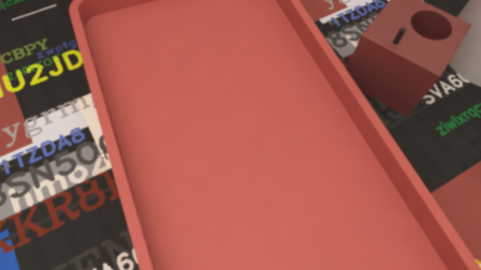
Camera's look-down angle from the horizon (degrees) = 61 deg
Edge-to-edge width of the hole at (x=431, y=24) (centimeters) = 3 centimetres
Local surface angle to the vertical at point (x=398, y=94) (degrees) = 0 deg
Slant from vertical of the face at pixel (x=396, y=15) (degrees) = 90 deg
